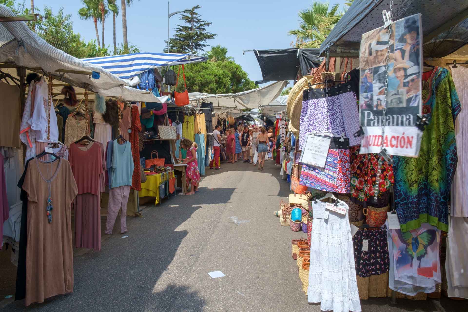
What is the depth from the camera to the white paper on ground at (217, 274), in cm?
414.8
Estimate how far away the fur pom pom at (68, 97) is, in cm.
452.3
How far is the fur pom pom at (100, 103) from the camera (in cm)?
559.8
